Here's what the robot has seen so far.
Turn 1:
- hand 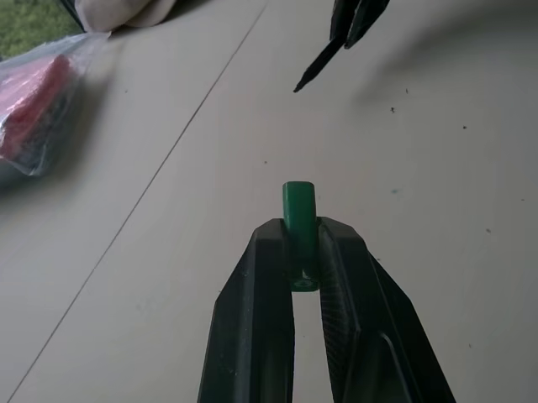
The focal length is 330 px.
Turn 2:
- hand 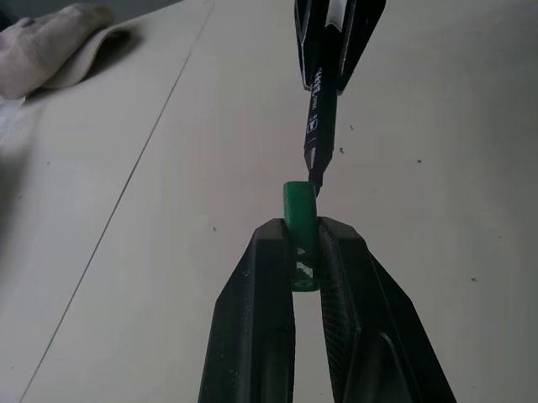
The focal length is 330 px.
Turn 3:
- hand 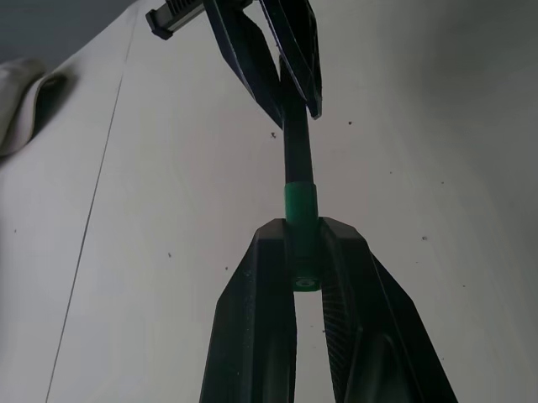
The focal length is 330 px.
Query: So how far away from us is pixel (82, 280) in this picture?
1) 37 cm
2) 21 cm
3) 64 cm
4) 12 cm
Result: 2
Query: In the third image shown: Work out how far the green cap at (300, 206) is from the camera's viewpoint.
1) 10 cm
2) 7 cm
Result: 1
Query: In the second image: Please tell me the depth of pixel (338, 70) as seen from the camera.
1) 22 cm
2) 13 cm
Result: 2
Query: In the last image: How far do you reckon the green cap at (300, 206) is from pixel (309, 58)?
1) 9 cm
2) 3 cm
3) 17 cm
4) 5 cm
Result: 4
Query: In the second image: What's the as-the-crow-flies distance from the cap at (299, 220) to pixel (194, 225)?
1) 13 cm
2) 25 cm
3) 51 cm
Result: 1
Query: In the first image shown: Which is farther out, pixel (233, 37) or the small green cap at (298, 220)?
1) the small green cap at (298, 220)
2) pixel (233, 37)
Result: 2
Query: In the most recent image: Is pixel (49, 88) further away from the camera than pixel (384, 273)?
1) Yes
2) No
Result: 1
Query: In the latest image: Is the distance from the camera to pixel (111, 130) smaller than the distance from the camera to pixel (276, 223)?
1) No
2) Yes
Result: 1
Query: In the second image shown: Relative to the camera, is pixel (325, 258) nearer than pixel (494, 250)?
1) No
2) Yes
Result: 2
